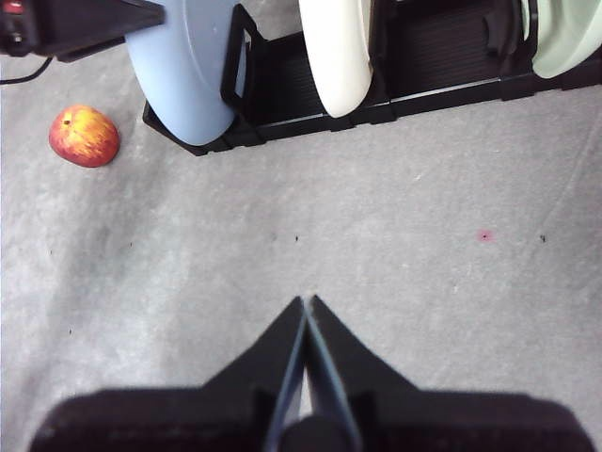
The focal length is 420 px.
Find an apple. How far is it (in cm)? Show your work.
Location: (85, 137)
Endpoints: (72, 162), (98, 111)
Size in pixels = √((98 − 72)² + (162 − 111)²) = 57 px
Physical size ≈ 7.0 cm
Distance from the camera = focal length × physical size ÷ size in pixels = 420 × 7.0 ÷ 57 = 51.6 cm
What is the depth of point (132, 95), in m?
0.591
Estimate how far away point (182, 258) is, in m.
0.458
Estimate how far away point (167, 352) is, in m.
0.427
